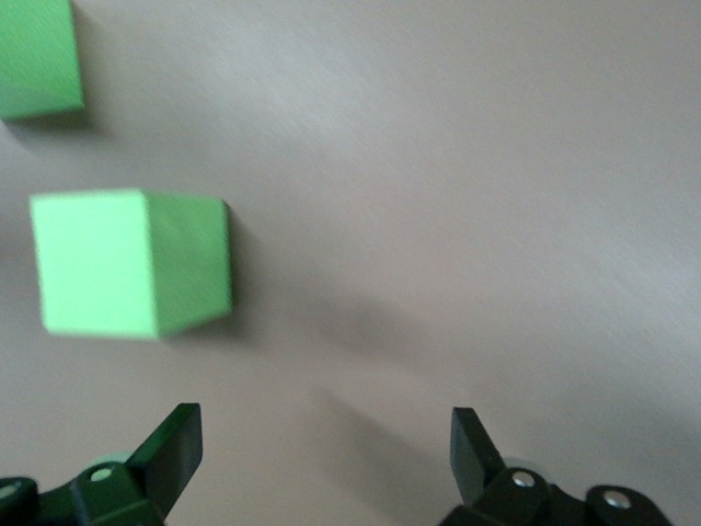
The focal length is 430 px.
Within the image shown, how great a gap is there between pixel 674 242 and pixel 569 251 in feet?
0.146

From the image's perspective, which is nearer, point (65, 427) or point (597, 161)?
point (597, 161)

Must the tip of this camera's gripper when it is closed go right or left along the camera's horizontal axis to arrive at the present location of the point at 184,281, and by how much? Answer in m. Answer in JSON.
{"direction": "left", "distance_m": 0.068}

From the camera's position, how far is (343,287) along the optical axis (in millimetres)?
223

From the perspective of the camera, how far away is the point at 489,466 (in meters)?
0.115

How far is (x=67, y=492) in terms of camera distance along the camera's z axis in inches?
4.08

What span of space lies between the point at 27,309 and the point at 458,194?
269 millimetres

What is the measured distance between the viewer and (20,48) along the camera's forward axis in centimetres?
20.8

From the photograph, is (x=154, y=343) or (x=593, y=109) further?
(x=154, y=343)

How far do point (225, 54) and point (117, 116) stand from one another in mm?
73

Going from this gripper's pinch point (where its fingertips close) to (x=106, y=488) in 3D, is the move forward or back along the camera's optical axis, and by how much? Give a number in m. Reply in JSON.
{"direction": "back", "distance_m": 0.065}

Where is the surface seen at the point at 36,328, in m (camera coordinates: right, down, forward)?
(-0.199, 0.038, 0.264)

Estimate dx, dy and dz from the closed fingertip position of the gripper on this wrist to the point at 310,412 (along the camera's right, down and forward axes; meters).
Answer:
(-0.014, 0.017, 0.069)

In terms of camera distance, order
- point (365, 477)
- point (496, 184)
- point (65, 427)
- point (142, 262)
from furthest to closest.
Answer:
point (65, 427) > point (365, 477) > point (496, 184) > point (142, 262)

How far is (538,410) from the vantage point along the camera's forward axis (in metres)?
0.210

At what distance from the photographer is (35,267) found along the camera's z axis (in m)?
0.260

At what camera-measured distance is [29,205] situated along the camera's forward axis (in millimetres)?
256

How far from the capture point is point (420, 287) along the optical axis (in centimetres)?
21.5

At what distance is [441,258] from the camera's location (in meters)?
0.211

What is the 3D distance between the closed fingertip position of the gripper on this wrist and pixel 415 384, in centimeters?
7.0

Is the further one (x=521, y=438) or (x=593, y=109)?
(x=521, y=438)

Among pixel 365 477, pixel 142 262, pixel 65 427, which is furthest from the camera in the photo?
pixel 65 427

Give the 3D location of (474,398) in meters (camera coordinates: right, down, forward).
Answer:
(0.061, 0.066, 0.215)

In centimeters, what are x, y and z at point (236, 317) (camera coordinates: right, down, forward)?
(-6.6, 2.8, 23.6)

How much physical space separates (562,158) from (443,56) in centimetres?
7.4

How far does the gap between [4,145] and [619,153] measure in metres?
0.338

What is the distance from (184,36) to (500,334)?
227 mm
